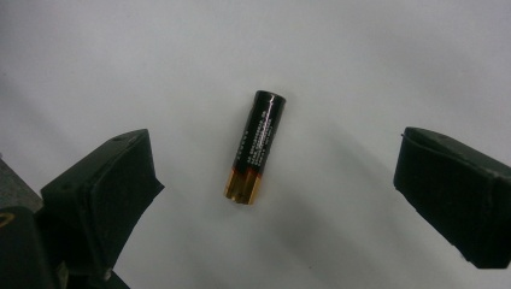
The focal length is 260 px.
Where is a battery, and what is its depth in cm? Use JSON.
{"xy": [244, 182], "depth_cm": 11.5}
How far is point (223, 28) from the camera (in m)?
0.129
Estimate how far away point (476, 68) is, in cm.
11.7
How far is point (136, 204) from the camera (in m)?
0.077
